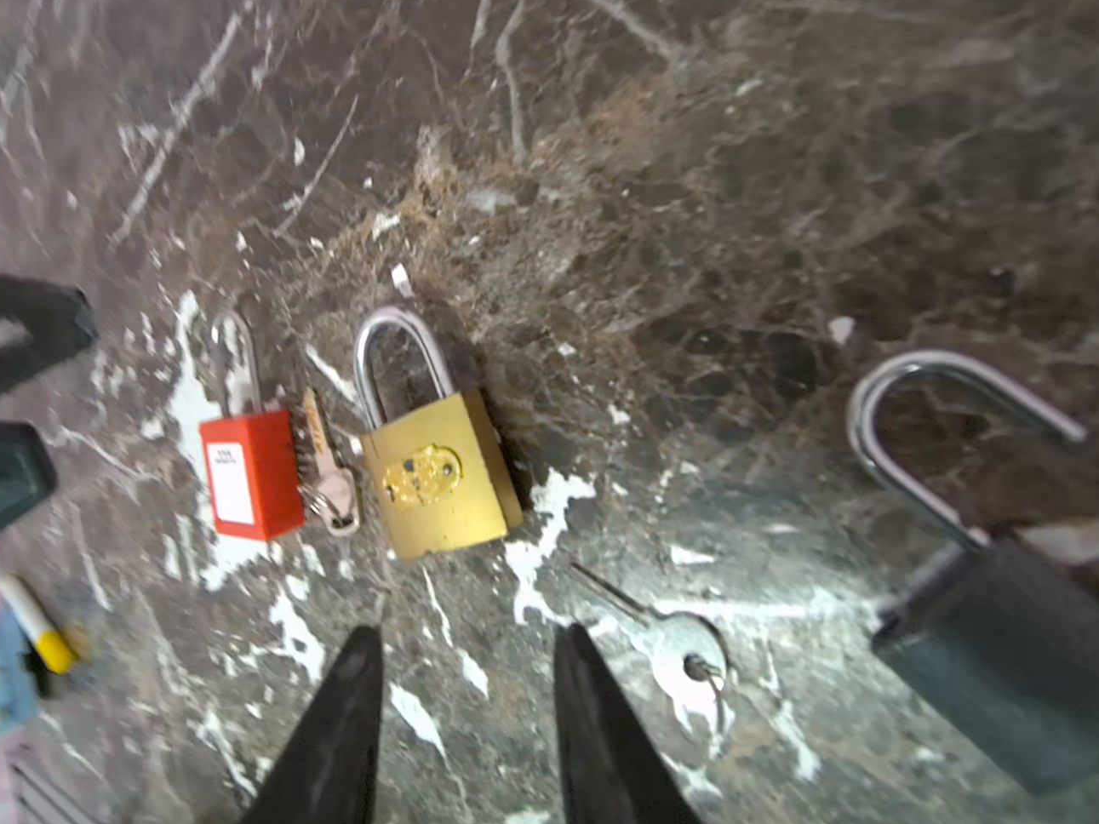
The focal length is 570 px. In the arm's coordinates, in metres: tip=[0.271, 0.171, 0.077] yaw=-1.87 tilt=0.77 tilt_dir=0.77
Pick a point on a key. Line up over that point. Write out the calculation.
Key: pixel (335, 505)
Going straight down, the gripper lands at: (634, 514)
Offset right in the picture ≈ -0.113 m
Offset up in the picture ≈ -0.026 m
Picture right, in the arm's axes = (cos(yaw), sin(yaw)) = (cos(-1.87), sin(-1.87)) = (-0.295, -0.956)
Picture up, in the arm's axes = (-sin(yaw), cos(yaw)) = (0.956, -0.295)
Move = offset right × picture right + offset up × picture up = -0.113 × (-0.295, -0.956) + (-0.026) × (0.956, -0.295) = (0.008, 0.116) m
Goal = tip + move = (0.271, 0.171) + (0.008, 0.116) = (0.279, 0.287) m
Distance to move = √(0.008² + 0.116²) = 0.116 m
Lined up already (within 0.02 m)? 0.116 ≥ 0.02, so no
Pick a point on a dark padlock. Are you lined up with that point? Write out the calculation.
Dark padlock: pixel (1050, 678)
Going straight down, the gripper lands at: (634, 514)
Offset right in the picture ≈ 0.075 m
Offset up in the picture ≈ -0.002 m
Picture right, in the arm's axes = (cos(yaw), sin(yaw)) = (cos(-1.87), sin(-1.87)) = (-0.295, -0.956)
Picture up, in the arm's axes = (-sin(yaw), cos(yaw)) = (0.956, -0.295)
Move = offset right × picture right + offset up × picture up = 0.075 × (-0.295, -0.956) + (-0.002) × (0.956, -0.295) = (-0.024, -0.071) m
Goal = tip + move = (0.271, 0.171) + (-0.024, -0.071) = (0.247, 0.100) m
Distance to move = √((-0.024)² + (-0.071)²) = 0.075 m
Lined up (within 0.02 m)? 0.075 ≥ 0.02, so no
